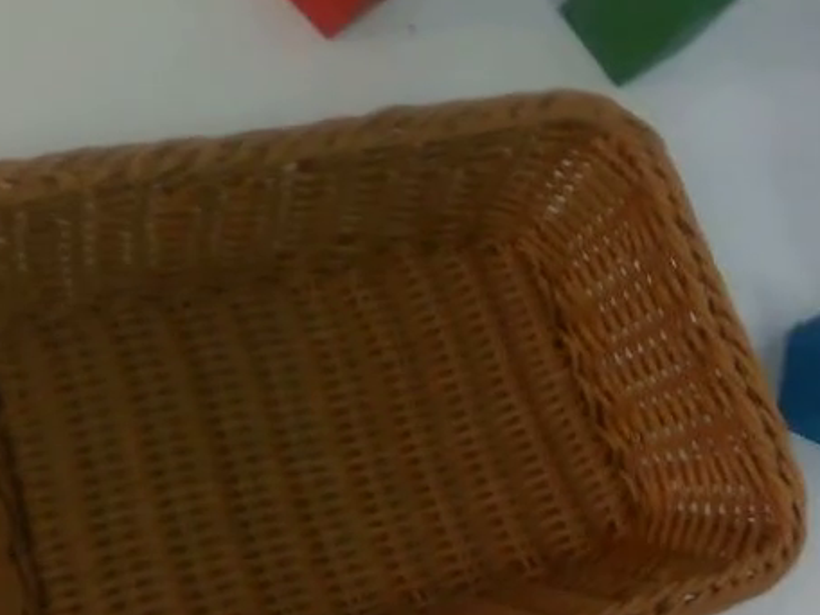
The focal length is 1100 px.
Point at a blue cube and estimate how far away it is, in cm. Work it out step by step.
Pixel: (799, 378)
Edges: (803, 324), (803, 436)
Apparent size = 436 - 324 = 112 px
Actual size ~ 5.1 cm
Distance = focal length * actual size / apparent size = 1100 * 5.1 / 112 = 50.1 cm
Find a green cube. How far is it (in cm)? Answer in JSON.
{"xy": [639, 8], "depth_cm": 48.8}
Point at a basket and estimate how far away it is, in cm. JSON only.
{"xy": [387, 403], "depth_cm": 41.0}
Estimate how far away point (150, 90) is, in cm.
43.5
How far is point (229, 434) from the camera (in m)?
0.387
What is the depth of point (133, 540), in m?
0.363
